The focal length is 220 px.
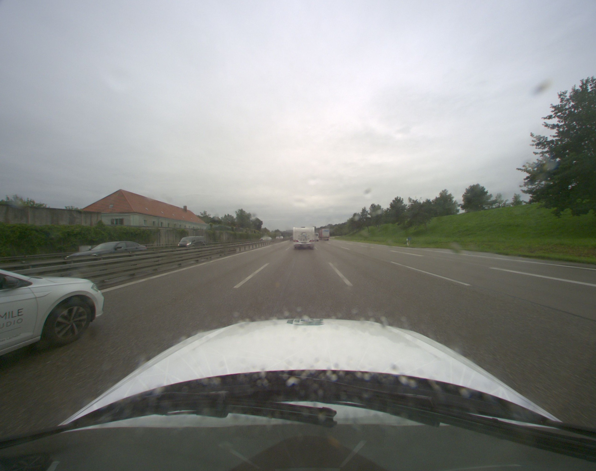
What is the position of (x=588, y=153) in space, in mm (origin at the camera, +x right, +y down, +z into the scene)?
(22291, -6155, 17357)

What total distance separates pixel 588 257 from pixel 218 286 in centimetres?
1872

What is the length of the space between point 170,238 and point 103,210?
39.2 feet

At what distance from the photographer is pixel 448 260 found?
1278 cm

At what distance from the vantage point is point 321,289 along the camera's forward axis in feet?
20.5

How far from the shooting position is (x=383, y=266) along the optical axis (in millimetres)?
10679

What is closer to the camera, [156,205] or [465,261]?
[465,261]

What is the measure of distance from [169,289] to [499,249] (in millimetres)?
23856

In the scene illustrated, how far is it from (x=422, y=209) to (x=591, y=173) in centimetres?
2875

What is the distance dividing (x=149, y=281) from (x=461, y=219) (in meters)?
51.6

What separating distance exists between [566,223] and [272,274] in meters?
31.3

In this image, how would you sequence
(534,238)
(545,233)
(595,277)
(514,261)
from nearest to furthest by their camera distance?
1. (595,277)
2. (514,261)
3. (534,238)
4. (545,233)

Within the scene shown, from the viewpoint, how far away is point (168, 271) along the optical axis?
987 centimetres

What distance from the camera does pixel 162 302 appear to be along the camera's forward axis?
5.18 meters

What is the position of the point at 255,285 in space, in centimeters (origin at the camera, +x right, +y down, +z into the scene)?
(-142, 156, 679)

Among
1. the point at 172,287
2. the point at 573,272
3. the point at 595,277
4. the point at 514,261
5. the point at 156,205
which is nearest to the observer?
the point at 172,287

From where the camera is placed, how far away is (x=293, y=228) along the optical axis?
24.2 meters

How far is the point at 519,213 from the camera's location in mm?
31667

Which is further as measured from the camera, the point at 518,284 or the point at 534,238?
the point at 534,238

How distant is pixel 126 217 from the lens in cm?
4138

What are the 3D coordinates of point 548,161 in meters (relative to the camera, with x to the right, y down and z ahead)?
(22.48, -6.56, 20.32)

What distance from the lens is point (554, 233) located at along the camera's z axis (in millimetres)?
21732

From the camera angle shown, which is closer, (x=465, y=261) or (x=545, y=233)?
(x=465, y=261)
